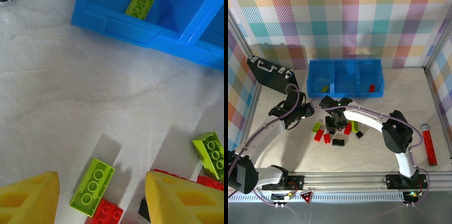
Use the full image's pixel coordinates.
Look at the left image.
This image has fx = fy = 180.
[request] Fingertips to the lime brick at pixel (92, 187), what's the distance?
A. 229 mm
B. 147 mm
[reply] B
